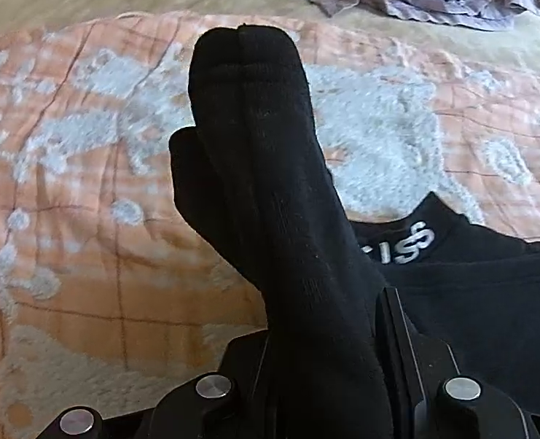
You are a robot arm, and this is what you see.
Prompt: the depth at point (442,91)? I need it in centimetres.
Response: About 45.5 centimetres

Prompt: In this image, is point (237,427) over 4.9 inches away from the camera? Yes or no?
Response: No

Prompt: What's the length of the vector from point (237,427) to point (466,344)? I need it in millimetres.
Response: About 211 millimetres

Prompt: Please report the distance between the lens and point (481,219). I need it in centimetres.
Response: About 34.4 centimetres

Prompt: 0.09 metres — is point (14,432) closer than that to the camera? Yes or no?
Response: No

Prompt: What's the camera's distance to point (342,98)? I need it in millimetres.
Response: About 405 millimetres

